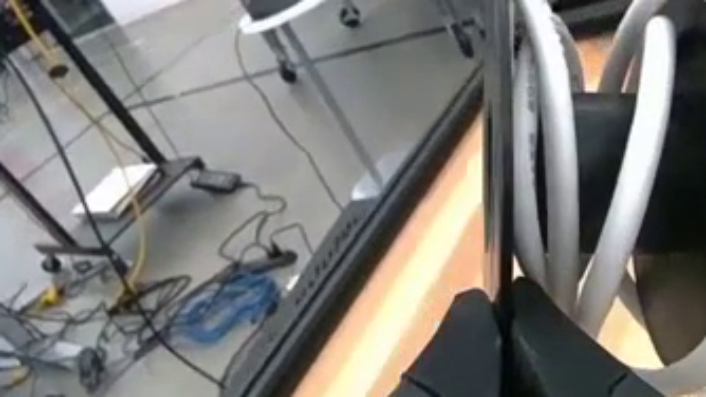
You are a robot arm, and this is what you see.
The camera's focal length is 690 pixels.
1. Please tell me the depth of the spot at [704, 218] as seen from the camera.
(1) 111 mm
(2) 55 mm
1
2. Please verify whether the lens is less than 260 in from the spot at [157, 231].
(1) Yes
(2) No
1
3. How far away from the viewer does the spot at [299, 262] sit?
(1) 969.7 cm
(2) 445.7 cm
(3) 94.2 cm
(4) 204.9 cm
4
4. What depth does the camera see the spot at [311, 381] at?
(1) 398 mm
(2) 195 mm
1
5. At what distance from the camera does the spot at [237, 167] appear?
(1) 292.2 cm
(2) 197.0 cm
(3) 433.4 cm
1
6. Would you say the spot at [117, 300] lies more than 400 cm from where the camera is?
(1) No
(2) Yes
1
